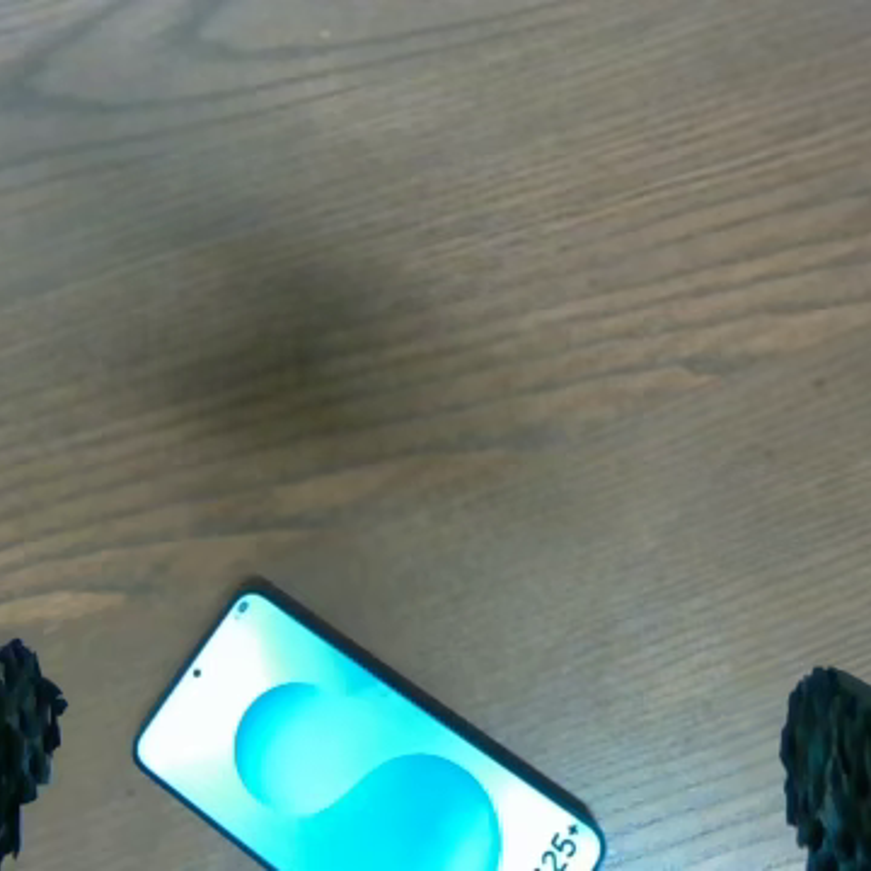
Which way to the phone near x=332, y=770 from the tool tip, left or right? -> Left!
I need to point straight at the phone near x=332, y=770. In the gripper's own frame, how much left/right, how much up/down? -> It's 2.9 centimeters left and 15.3 centimeters down.
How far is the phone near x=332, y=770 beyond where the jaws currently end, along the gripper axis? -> Looks like 12.4 centimeters.
